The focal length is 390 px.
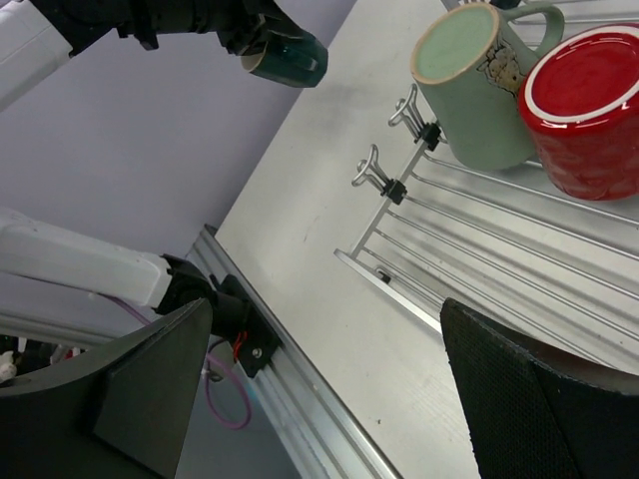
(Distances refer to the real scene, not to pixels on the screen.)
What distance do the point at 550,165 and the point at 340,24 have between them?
67.1 cm

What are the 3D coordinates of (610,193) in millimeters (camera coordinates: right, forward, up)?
(197, 270, 37)

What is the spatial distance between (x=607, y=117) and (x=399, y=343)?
0.272 meters

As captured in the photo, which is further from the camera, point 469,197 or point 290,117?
point 290,117

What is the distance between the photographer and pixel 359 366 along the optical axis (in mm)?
435

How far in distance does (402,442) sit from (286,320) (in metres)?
0.236

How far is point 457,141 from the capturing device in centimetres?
34.8

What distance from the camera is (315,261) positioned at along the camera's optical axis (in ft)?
1.816

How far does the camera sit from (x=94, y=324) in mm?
786

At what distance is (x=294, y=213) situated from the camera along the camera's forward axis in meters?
0.634

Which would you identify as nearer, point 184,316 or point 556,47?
point 184,316

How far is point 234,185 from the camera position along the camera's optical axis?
2.706 ft

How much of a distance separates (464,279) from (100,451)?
0.358 metres

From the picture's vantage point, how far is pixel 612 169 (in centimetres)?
25.0

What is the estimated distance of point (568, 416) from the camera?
0.068m

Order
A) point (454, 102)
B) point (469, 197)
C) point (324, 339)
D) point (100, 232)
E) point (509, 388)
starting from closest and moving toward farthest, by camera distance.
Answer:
point (509, 388) < point (454, 102) < point (469, 197) < point (324, 339) < point (100, 232)

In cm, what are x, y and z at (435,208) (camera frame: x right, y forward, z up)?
(12.1, 43.9, 4.2)
